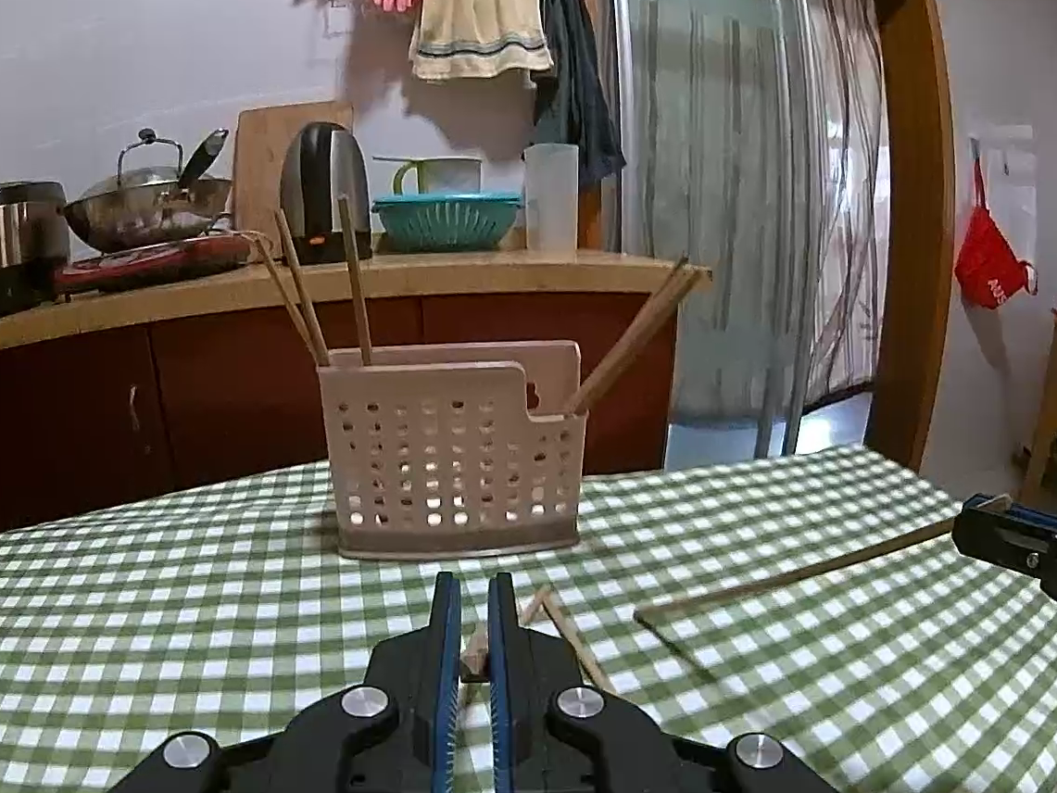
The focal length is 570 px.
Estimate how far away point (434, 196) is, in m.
0.908
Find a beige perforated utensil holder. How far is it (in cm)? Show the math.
Location: (441, 440)
Edge pixels: (330, 457), (583, 441)
Span in pixels = sqrt((583 - 330)^2 + (457 - 441)^2) = 254 px
True span ≈ 17.7 cm
Depth = focal length * true span / span in pixels = 570 * 17.7 / 254 = 39.7 cm
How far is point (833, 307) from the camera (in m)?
1.743
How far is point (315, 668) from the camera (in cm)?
30.6
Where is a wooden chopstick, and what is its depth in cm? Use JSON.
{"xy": [308, 306], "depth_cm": 34.6}
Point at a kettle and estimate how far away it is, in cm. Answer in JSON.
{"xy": [323, 159], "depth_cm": 74.2}
